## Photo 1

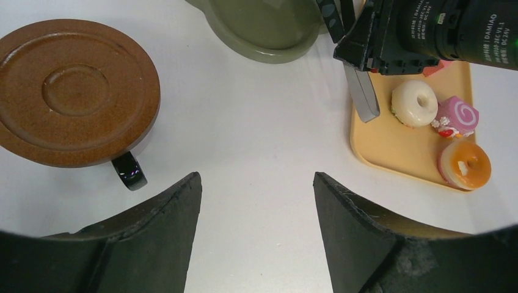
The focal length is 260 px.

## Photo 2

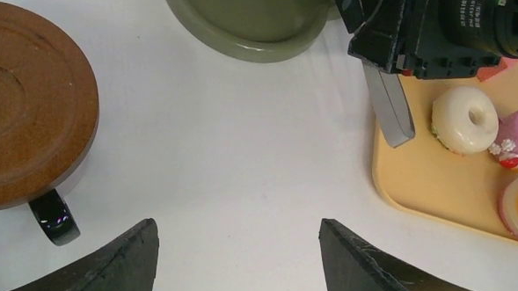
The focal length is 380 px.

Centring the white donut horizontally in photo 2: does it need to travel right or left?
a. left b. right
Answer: a
